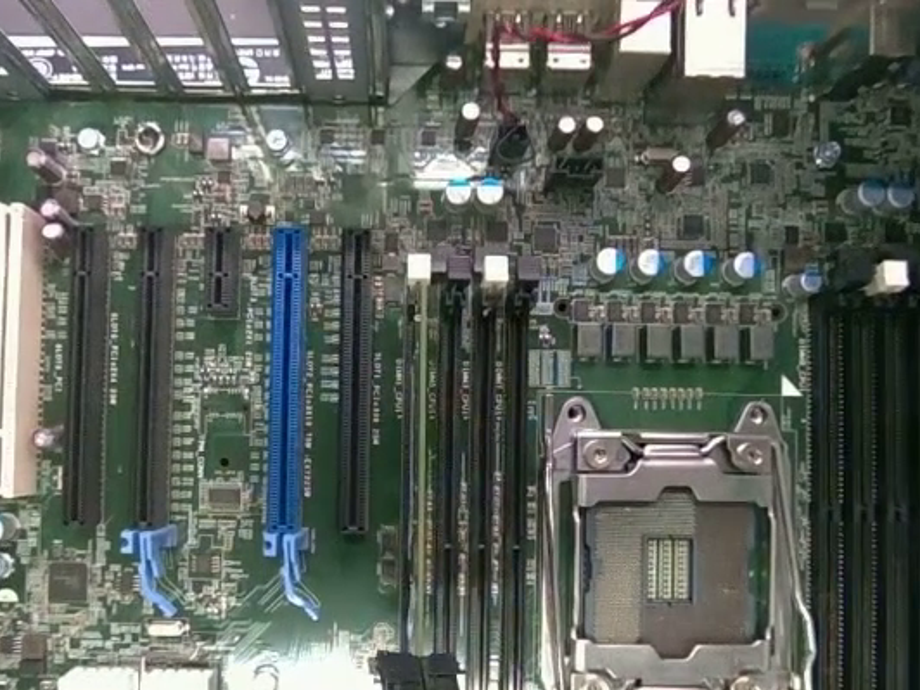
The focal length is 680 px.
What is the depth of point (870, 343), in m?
0.20
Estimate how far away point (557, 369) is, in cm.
20.8
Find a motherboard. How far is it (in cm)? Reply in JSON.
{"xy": [301, 389], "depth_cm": 20.6}
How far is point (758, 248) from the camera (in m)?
0.21
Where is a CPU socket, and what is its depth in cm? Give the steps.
Pixel: (673, 597)
Edges: (543, 565), (801, 572)
Size in the image = sqrt((801 - 543)^2 + (572 - 565)^2) = 258 px
Physical size ≈ 7.6 cm
Distance = focal length * physical size / size in the image = 680 * 7.6 / 258 = 20.0 cm
